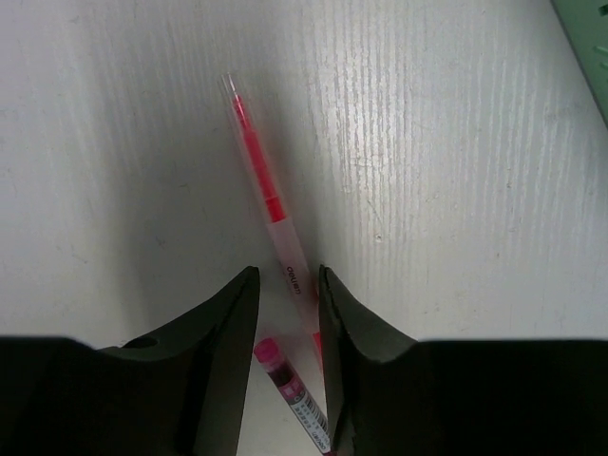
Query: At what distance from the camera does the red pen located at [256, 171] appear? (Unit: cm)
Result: 13.6 cm.
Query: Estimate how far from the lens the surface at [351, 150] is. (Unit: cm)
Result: Somewhere near 13.6 cm.
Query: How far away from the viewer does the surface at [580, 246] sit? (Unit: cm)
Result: It's about 15.0 cm away.
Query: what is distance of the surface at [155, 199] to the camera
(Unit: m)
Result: Depth: 0.138 m.
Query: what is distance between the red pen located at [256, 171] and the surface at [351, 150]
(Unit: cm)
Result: Best guess: 3.5 cm.
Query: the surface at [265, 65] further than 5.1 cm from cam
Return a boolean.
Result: True
